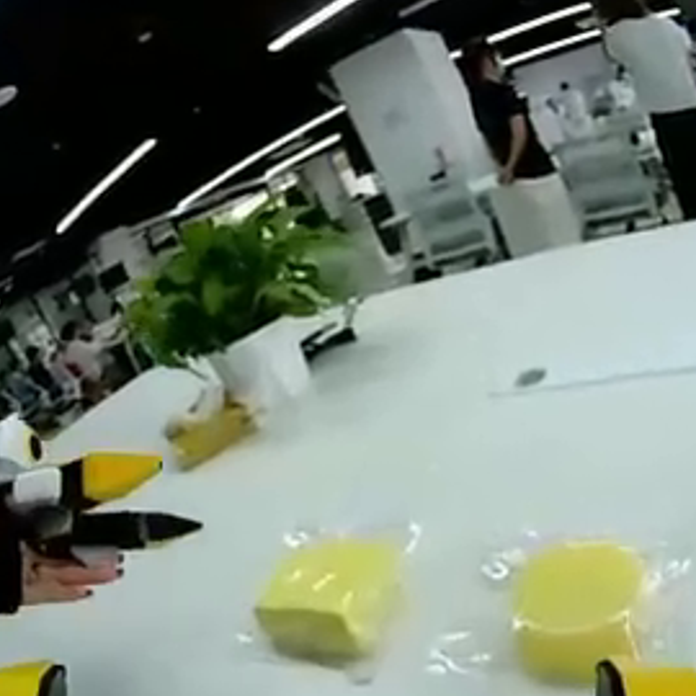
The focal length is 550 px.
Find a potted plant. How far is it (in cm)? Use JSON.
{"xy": [215, 305], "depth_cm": 72.4}
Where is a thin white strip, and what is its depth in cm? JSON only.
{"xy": [153, 143], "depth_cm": 457.5}
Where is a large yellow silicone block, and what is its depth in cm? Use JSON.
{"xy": [576, 594], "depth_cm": 25.6}
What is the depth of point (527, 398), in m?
0.544
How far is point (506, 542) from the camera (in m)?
0.371
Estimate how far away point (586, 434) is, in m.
0.436
